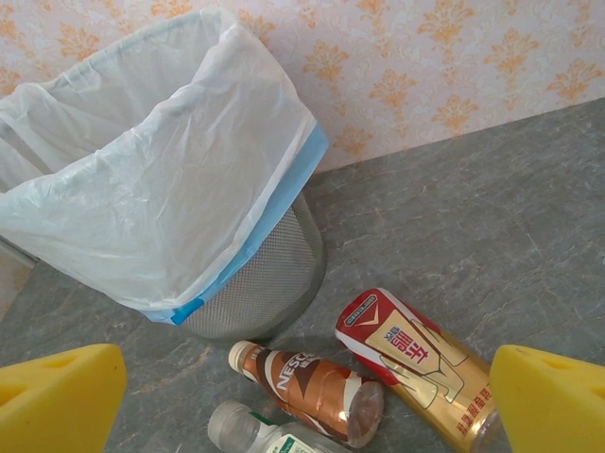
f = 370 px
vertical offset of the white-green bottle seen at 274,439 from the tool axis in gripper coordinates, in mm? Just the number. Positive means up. -208
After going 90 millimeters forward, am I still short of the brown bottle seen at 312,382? Yes.
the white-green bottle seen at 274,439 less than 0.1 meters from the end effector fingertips No.
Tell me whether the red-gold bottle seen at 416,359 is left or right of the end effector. right
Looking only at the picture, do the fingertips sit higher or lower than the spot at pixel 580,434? Higher.
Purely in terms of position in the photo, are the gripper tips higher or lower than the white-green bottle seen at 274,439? Higher.
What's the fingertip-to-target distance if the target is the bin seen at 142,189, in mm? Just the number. 174
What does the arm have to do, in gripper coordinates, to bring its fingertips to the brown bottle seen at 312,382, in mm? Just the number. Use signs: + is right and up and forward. (5, -179, 147)
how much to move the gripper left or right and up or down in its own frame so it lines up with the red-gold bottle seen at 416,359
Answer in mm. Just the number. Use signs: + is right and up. (85, -146)
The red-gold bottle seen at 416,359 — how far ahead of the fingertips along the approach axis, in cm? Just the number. 14.1
